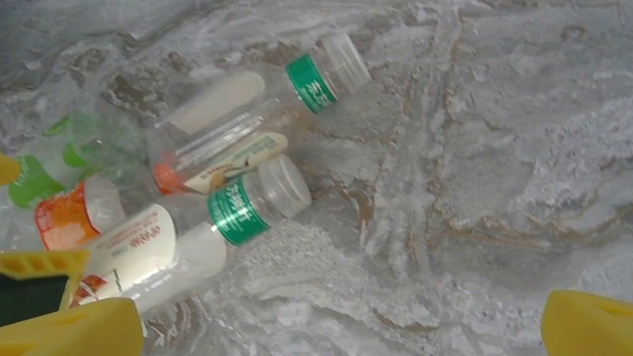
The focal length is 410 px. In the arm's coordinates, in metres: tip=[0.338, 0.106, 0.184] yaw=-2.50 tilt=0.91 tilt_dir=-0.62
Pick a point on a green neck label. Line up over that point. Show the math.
Green neck label: at (313, 90)
Spot straight below the gripper: (446, 325)
Gap right in the image ≈ -0.063 m
Gap up in the image ≈ 0.144 m
Image right, in the arm's axes = (cos(yaw), sin(yaw)) = (cos(-2.50), sin(-2.50)) = (-0.801, -0.598)
Image up, in the arm's axes = (-sin(yaw), cos(yaw)) = (0.598, -0.801)
Move = gap right × image right + gap up × image up = -0.063 × (-0.801, -0.598) + 0.144 × (0.598, -0.801) = (0.137, -0.078) m
Goal = tip + move = (0.338, 0.106) + (0.137, -0.078) = (0.475, 0.028) m
Length of the move = √(0.137² + (-0.078)²) = 0.158 m
Lined up before the move (within 0.02 m)? 0.158 ≥ 0.02, so no
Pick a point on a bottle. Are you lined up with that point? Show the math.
Bottle: at (244, 121)
Spot straight below the gripper: (446, 325)
Gap right in the image ≈ -0.122 m
Gap up in the image ≈ 0.139 m
Image right, in the arm's axes = (cos(yaw), sin(yaw)) = (cos(-2.50), sin(-2.50)) = (-0.801, -0.598)
Image up, in the arm's axes = (-sin(yaw), cos(yaw)) = (0.598, -0.801)
Move = gap right × image right + gap up × image up = -0.122 × (-0.801, -0.598) + 0.139 × (0.598, -0.801) = (0.181, -0.038) m
Goal = tip + move = (0.338, 0.106) + (0.181, -0.038) = (0.519, 0.068) m
Length of the move = √(0.181² + (-0.038)²) = 0.185 m
Lined up (within 0.02 m)? 0.185 ≥ 0.02, so no
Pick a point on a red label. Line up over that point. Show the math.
Red label: at (64, 224)
Spot straight below the gripper: (446, 325)
Gap right in the image ≈ -0.259 m
Gap up in the image ≈ 0.073 m
Image right, in the arm's axes = (cos(yaw), sin(yaw)) = (cos(-2.50), sin(-2.50)) = (-0.801, -0.598)
Image up, in the arm's axes = (-sin(yaw), cos(yaw)) = (0.598, -0.801)
Move = gap right × image right + gap up × image up = -0.259 × (-0.801, -0.598) + 0.073 × (0.598, -0.801) = (0.251, 0.096) m
Goal = tip + move = (0.338, 0.106) + (0.251, 0.096) = (0.589, 0.202) m
Length of the move = √(0.251² + 0.096²) = 0.269 m
Lined up before the move (within 0.02 m)? 0.269 ≥ 0.02, so no
